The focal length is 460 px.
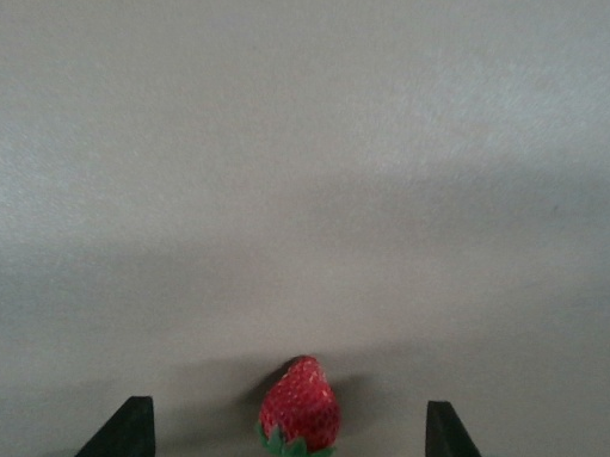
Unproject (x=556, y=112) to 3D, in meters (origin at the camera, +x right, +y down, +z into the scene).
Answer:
(0.099, -0.046, 0.181)

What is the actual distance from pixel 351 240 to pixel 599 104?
0.113 m

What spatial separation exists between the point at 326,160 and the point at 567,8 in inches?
4.35

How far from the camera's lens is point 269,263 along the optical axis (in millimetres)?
178

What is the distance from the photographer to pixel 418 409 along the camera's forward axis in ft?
0.609

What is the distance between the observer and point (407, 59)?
0.176 meters

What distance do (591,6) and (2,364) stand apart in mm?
264

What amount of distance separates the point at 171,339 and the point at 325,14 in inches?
5.31

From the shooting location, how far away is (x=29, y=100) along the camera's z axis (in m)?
0.169

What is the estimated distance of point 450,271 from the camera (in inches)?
7.18

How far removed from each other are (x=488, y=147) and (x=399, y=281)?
6.3 centimetres

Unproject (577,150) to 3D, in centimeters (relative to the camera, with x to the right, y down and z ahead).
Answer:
(10.9, -3.1, 18.2)

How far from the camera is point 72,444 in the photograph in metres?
0.178

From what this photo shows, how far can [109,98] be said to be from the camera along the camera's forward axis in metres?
0.171

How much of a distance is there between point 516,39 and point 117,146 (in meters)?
0.156

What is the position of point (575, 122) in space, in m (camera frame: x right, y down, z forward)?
(0.108, -0.042, 0.182)

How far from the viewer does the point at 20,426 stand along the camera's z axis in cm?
17.6

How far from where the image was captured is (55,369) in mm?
176
